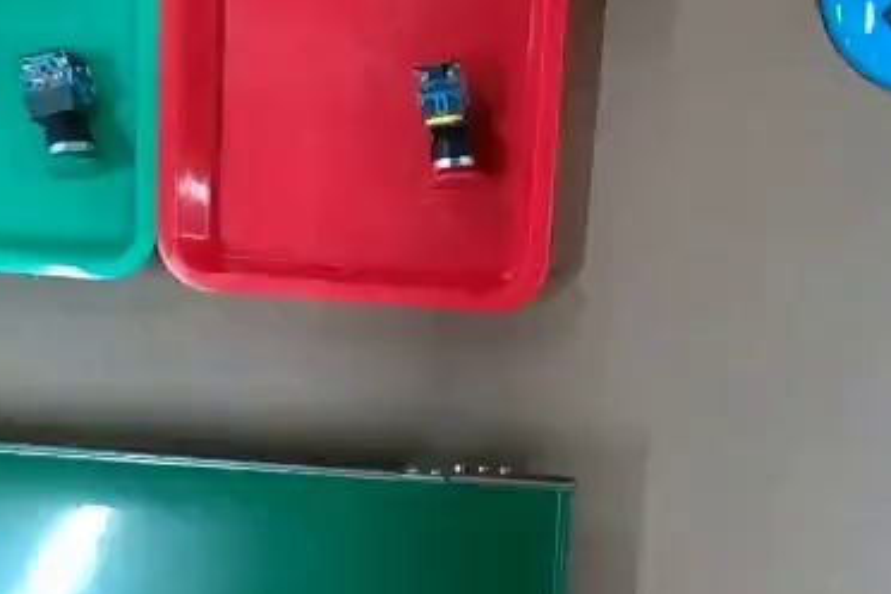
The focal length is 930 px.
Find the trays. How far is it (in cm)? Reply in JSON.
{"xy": [528, 130], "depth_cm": 62.6}
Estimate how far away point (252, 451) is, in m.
0.669
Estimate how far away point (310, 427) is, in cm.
66.5
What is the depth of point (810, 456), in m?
0.657
